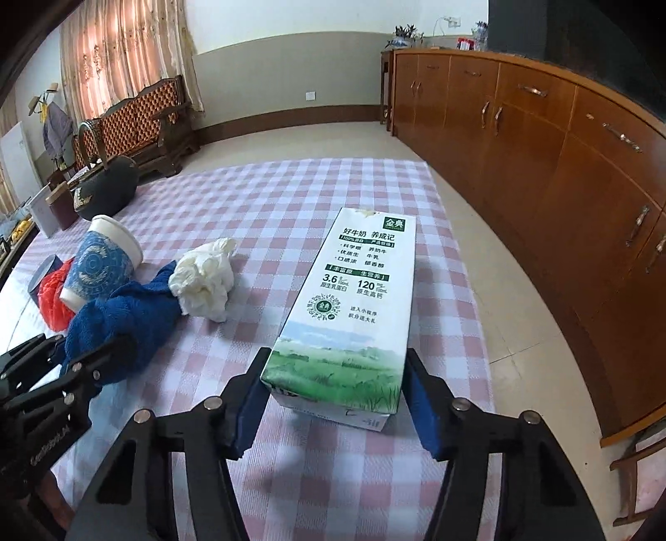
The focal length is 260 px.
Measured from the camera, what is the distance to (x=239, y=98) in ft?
5.71

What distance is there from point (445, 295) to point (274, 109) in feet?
8.12

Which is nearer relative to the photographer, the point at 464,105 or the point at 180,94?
the point at 464,105

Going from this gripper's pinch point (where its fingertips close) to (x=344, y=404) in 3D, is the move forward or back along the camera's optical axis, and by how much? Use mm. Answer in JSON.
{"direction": "back", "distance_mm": 42}

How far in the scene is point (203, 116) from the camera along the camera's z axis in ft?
5.85

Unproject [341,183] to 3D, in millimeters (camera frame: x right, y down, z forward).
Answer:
(7, -118, 275)

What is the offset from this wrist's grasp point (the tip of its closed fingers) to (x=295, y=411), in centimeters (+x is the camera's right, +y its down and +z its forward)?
(-2.2, 2.8, -0.9)

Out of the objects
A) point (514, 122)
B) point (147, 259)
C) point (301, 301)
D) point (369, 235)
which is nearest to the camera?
point (301, 301)

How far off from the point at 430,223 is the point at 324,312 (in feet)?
0.52

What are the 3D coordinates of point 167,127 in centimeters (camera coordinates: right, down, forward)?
(-129.5, -123.0, 135.4)

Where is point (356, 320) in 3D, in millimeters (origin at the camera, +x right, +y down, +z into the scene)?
(9, 14, 109)

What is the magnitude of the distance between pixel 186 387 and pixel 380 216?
16.4 cm

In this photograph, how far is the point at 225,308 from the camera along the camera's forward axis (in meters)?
0.17

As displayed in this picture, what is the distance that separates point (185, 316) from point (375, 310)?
13.7cm

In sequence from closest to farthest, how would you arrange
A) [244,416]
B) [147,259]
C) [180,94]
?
[244,416] < [147,259] < [180,94]

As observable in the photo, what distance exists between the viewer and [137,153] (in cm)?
132.0

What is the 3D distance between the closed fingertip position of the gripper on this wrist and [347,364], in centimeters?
3.4

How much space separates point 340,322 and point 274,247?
0.12 meters

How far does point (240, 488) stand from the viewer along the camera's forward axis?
91 millimetres

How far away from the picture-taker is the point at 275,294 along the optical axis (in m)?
0.17

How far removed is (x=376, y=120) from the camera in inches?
82.50

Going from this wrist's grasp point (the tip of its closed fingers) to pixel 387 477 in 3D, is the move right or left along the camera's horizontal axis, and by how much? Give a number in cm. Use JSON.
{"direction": "right", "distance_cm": 2.3}

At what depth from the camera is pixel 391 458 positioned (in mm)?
101

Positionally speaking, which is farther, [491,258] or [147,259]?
[491,258]

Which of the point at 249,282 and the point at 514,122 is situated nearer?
the point at 249,282

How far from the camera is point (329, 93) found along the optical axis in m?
1.84

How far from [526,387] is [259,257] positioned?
0.72m
